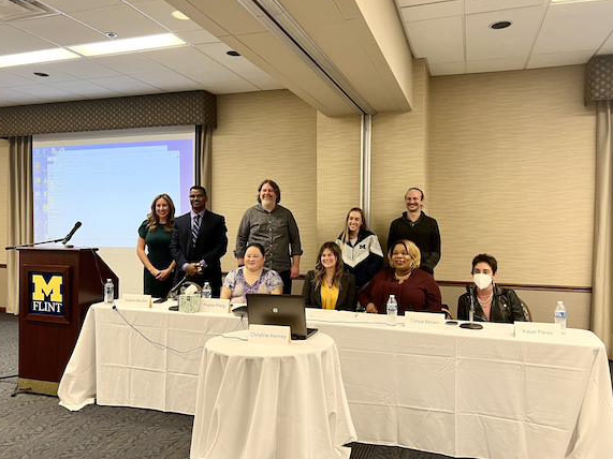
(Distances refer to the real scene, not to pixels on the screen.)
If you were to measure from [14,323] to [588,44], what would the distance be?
23.3 feet

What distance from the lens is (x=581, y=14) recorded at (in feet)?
11.6

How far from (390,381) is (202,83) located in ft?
13.2

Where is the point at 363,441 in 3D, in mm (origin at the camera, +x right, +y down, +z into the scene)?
(320, 1191, 2713)

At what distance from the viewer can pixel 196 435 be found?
2334 mm

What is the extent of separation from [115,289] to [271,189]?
1.56m

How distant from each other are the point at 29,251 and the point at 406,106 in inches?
133

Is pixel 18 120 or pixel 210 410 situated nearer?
pixel 210 410

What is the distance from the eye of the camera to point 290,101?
18.4 feet

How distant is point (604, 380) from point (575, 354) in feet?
0.55

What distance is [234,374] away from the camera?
2.16m

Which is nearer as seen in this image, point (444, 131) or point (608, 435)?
point (608, 435)

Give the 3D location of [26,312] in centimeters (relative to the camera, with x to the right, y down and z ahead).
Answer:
(-212, 63, 367)

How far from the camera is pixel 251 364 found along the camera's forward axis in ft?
7.07

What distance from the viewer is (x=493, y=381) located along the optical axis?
8.02ft

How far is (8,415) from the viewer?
323 centimetres

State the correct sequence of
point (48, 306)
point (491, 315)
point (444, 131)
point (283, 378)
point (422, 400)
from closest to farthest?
1. point (283, 378)
2. point (422, 400)
3. point (491, 315)
4. point (48, 306)
5. point (444, 131)

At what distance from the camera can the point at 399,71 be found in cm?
377

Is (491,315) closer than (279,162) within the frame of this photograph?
Yes

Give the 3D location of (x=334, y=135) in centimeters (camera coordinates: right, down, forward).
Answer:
(28, -94, 480)

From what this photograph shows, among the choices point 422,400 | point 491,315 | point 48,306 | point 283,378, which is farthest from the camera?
point 48,306

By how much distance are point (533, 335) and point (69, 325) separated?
10.2 ft

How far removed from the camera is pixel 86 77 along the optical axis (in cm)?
523
